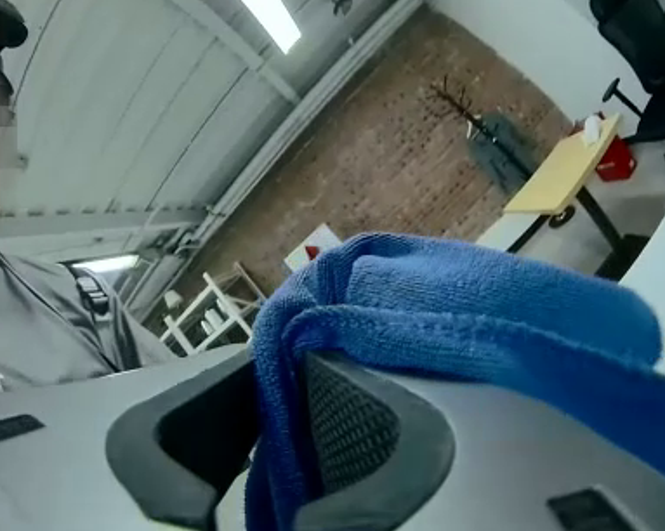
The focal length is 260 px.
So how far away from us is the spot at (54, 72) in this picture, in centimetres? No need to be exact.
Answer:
Close to 68 centimetres.
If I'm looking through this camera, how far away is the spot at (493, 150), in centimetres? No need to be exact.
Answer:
Somewhere near 226 centimetres.
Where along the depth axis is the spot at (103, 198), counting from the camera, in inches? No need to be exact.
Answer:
Somewhere near 68 inches.
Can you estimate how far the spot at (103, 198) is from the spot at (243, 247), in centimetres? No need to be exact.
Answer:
Close to 183 centimetres.
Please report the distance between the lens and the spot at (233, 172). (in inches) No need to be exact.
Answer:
Somewhere near 122 inches.
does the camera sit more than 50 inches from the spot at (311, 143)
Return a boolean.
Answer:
true
